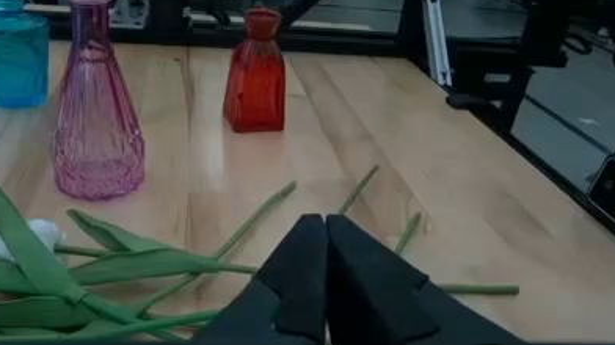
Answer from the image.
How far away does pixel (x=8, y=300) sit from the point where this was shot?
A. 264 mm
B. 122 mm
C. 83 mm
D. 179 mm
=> A
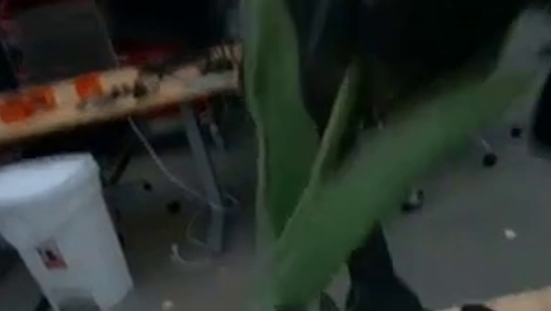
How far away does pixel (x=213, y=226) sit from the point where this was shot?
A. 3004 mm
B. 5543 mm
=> A
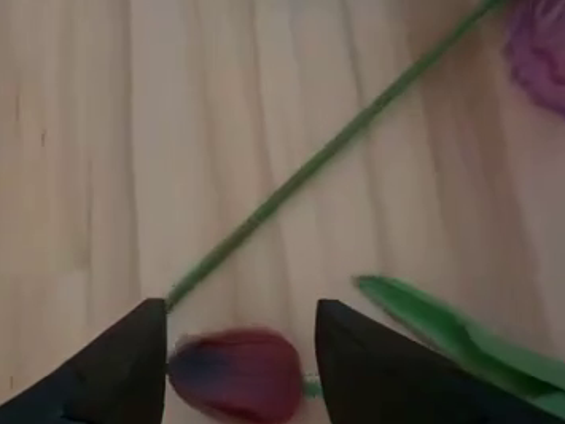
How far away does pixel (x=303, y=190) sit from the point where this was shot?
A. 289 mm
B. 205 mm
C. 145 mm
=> B
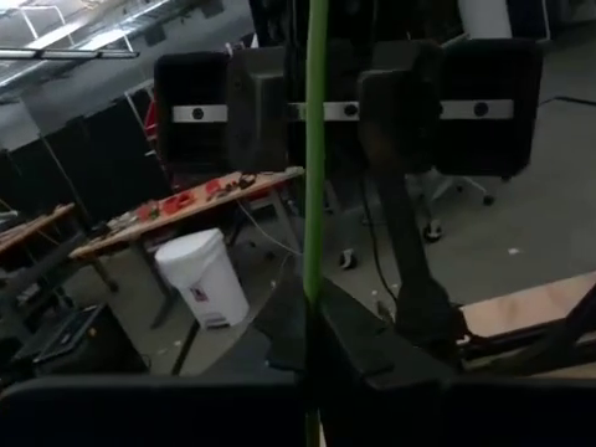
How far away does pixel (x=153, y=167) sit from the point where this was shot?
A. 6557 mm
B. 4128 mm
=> B
